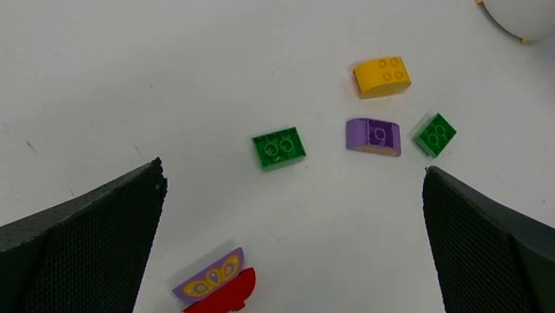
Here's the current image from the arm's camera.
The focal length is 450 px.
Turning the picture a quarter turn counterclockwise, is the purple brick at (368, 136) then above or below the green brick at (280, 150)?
Above.
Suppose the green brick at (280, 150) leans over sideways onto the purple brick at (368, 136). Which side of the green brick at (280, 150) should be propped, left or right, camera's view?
Right.
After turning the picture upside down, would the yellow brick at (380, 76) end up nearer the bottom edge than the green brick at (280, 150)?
Yes.
